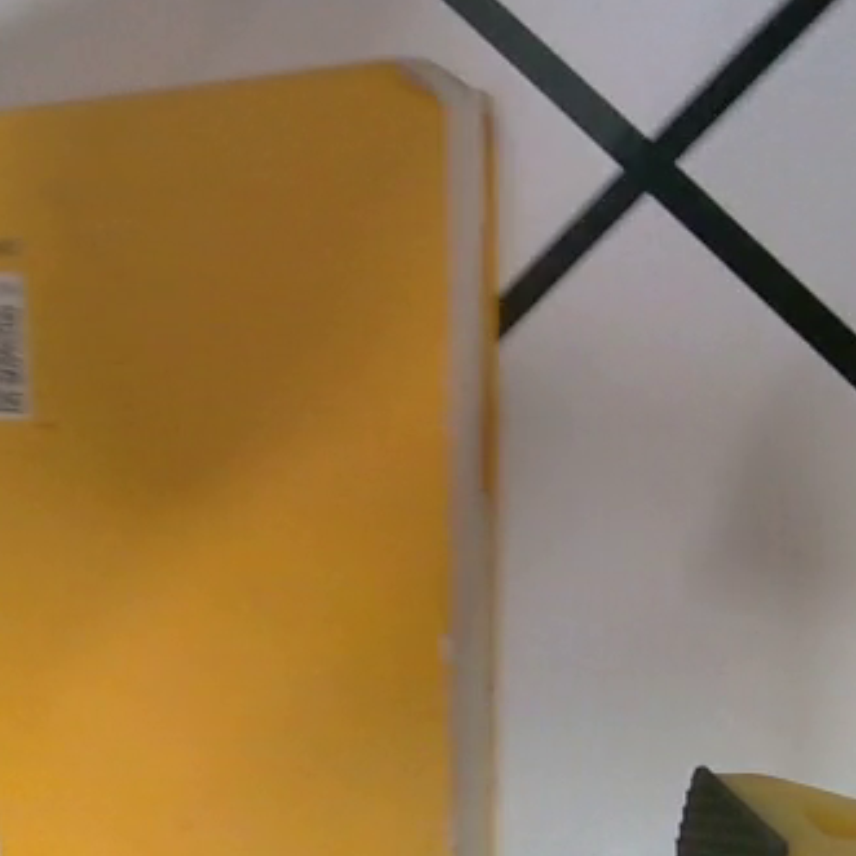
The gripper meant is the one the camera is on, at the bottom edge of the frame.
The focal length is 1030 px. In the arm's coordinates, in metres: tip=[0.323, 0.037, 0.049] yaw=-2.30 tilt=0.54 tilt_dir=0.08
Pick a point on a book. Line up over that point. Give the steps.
Book: pixel (55, 603)
Where the gripper would land: (415, 747)
Error right in the image ~ -0.047 m
Error up in the image ~ 0.013 m
Image right, in the arm's axes = (cos(yaw), sin(yaw)) = (cos(-2.30), sin(-2.30)) = (-0.666, -0.746)
Image up, in the arm's axes = (-sin(yaw), cos(yaw)) = (0.746, -0.666)
Move = error right * image right + error up * image up = -0.047 * (-0.666, -0.746) + 0.013 * (0.746, -0.666) = (0.041, 0.026) m
Goal = tip + move = (0.323, 0.037) + (0.041, 0.026) = (0.364, 0.063) m
Distance to move = sqrt(0.041**2 + 0.026**2) = 0.049 m
Lined up before the move (within 0.02 m)? 0.049 >= 0.02, so no
